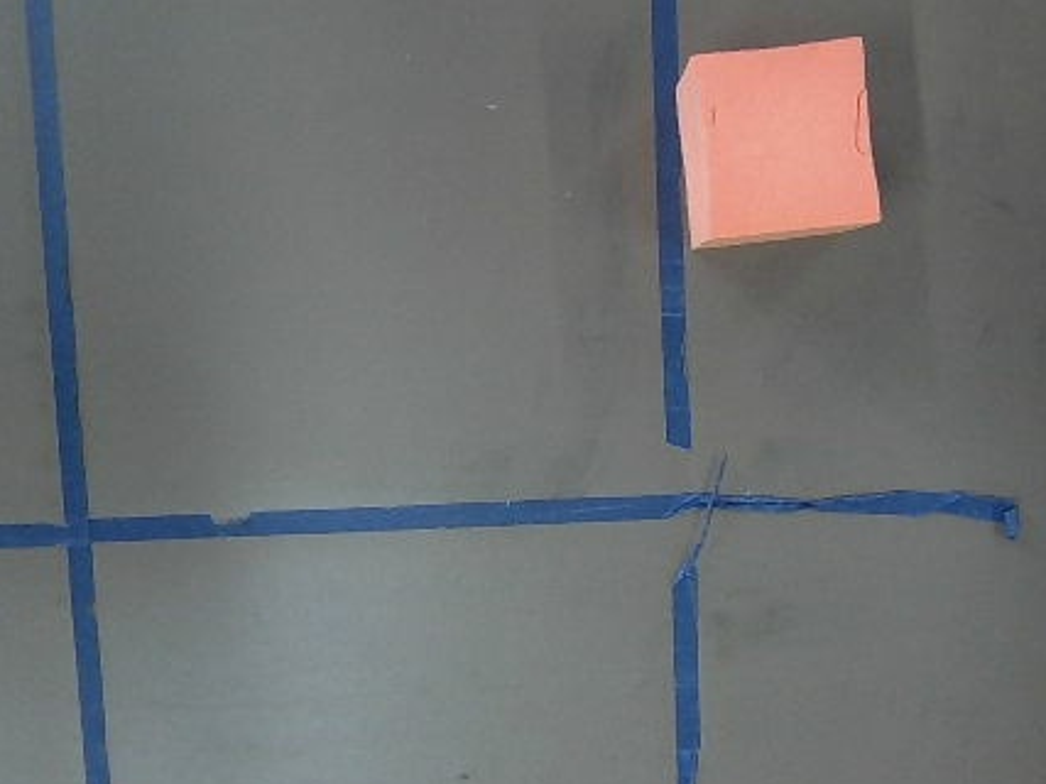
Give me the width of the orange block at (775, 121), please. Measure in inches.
2.5 inches
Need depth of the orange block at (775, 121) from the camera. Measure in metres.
0.390 metres
